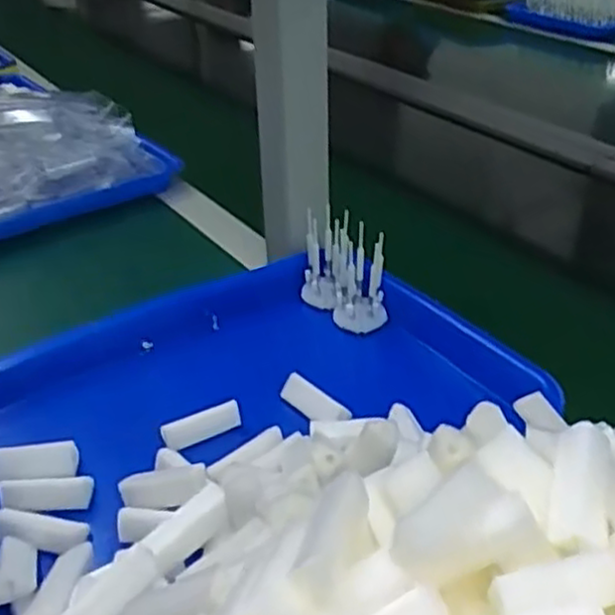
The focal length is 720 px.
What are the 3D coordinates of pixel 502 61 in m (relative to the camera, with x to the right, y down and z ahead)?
(0.404, -0.511, 1.455)

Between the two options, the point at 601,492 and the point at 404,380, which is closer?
the point at 601,492

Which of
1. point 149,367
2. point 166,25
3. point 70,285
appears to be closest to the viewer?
point 149,367

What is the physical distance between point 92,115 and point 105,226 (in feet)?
0.517

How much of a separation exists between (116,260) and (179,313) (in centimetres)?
22.7

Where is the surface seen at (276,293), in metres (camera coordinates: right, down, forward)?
(-0.024, -0.011, 0.566)

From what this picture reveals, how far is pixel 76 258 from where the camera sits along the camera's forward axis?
28.73 inches

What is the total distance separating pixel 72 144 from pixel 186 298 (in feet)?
1.140

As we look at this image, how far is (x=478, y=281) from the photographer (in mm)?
1942

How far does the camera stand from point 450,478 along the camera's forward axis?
0.862ft

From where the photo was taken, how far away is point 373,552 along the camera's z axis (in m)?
0.262

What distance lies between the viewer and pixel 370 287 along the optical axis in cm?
53.1

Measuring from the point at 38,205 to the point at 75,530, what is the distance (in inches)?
17.58

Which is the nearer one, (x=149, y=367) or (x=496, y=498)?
(x=496, y=498)

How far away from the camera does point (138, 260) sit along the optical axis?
2.425ft

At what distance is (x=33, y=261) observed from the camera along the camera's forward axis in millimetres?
714

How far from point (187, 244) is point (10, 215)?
0.174 meters

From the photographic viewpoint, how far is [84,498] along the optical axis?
15.97 inches

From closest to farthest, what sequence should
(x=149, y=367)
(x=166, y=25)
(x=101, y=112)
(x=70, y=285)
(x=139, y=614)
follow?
(x=139, y=614) < (x=149, y=367) < (x=70, y=285) < (x=101, y=112) < (x=166, y=25)

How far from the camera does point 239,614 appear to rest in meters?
0.245

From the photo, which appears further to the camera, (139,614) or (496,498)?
(139,614)

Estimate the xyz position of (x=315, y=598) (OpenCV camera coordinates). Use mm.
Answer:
(3, 96, 247)

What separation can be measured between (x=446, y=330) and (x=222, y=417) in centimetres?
18.5
